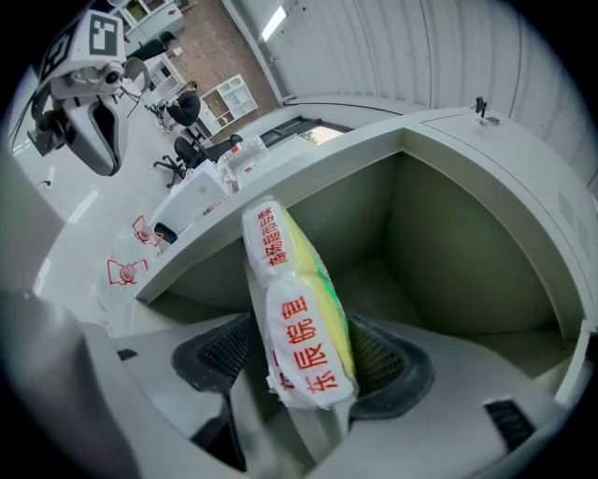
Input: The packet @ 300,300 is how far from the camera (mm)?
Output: ~65 mm.
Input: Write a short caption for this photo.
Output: Gripper holding a plastic-wrapped package over an open bin
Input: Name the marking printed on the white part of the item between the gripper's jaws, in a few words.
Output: Red Chinese characters
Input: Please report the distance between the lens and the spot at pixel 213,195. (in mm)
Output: ~1047 mm.
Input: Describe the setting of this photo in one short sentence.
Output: It is an indoor workspace with an open grey bin or cabinet in front and shelves and a chair in the background.
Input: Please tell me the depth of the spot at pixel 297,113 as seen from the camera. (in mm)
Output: ~2512 mm.
